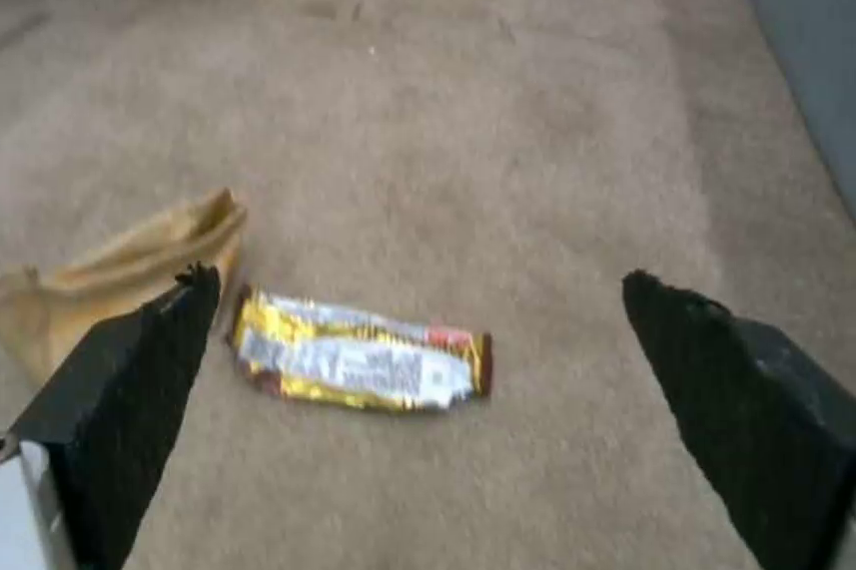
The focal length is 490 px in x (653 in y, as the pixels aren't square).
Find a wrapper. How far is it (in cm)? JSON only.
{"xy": [362, 365], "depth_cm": 37.7}
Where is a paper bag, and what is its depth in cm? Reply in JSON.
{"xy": [113, 271], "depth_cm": 38.4}
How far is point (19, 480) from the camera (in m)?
0.064
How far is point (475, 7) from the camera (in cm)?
81.7
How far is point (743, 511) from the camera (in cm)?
8.7
